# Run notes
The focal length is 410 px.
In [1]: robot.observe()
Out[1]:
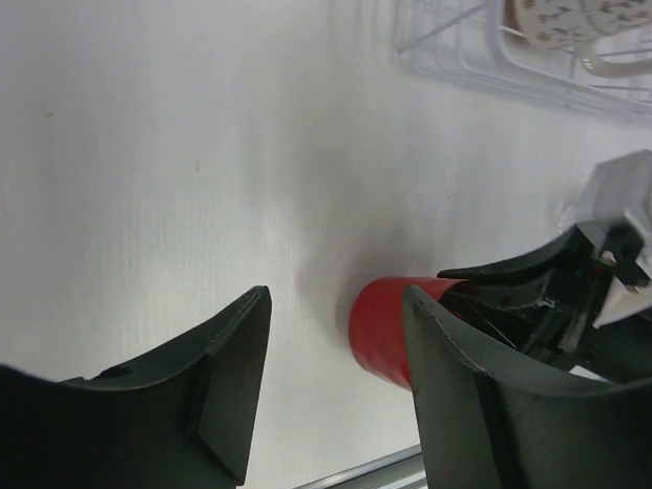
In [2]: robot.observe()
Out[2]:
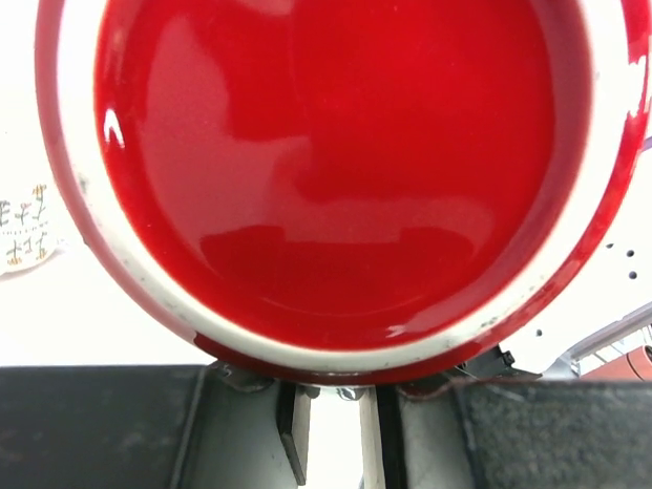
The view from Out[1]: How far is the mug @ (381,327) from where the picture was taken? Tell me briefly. Somewhere near 31 centimeters.
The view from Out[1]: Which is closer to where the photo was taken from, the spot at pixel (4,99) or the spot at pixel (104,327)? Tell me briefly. The spot at pixel (4,99), by the look of it.
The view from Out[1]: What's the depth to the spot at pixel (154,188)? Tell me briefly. 27 centimeters from the camera.
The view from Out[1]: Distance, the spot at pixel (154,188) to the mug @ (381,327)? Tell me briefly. Looks like 19 centimeters.
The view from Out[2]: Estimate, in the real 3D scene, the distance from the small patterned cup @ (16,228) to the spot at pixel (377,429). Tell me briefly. 38 centimeters
